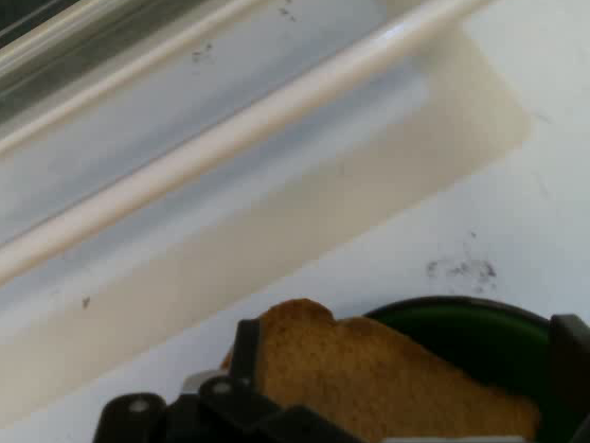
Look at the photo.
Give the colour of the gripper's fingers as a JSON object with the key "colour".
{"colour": "black"}

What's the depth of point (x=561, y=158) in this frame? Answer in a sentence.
Relative to the camera, point (x=561, y=158) sits at a depth of 35.0 centimetres.

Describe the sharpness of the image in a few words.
Slightly soft and grainy

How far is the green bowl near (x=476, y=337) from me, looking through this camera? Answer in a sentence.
The green bowl near (x=476, y=337) has a depth from the camera of 26.7 centimetres.

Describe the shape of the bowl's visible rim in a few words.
Curved, like an arc

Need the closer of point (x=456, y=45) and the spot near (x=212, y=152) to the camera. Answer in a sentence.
Of point (x=456, y=45) and the spot near (x=212, y=152), the shallower in depth is the spot near (x=212, y=152).

